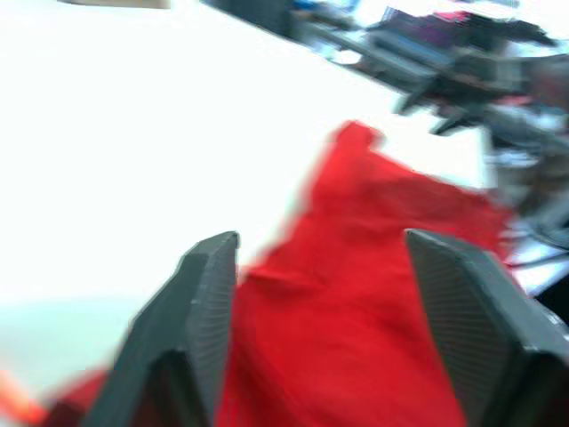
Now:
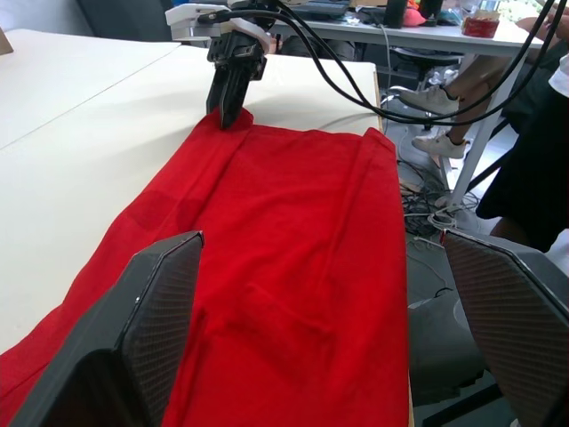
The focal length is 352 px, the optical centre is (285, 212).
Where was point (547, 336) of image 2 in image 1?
on the gripper
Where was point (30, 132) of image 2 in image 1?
[190, 80]
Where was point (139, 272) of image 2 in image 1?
on the gripper
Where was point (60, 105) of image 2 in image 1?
[214, 62]
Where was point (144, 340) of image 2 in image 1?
on the gripper
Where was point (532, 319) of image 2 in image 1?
on the gripper
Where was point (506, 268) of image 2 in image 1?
on the gripper
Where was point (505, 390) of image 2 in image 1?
on the gripper
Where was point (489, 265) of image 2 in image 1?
on the gripper
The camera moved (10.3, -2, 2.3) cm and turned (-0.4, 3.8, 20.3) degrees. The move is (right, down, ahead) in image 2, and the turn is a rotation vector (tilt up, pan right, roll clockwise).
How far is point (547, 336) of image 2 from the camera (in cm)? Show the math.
Same point in image 1: it moves with the camera, so can't triangulate
Estimated depth ~ 6.2 cm
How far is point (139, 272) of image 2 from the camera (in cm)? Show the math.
Same point in image 1: it moves with the camera, so can't triangulate
Estimated depth ~ 6.9 cm
